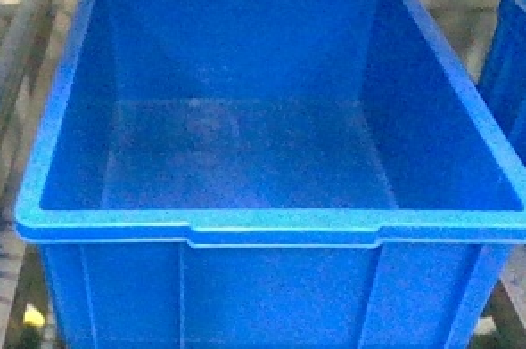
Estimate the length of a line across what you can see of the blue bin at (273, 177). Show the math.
Actual size ≈ 33.1 cm
Opposite edges: (29, 167), (521, 167)
Size in the image = 521 - 29 = 492 px
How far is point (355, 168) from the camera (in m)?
0.765
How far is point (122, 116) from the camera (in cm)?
85.8
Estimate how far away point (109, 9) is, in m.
0.814
